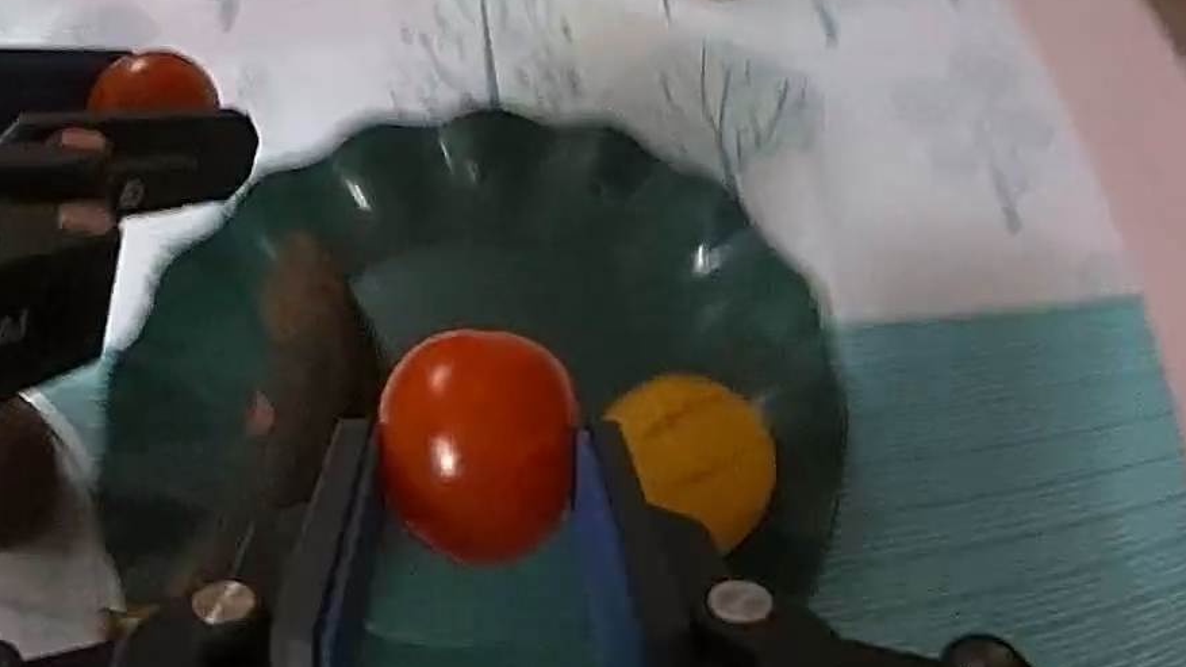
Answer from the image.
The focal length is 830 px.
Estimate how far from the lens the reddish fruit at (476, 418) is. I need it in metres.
0.109 metres.
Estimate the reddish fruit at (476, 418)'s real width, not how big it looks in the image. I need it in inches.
1.1 inches.
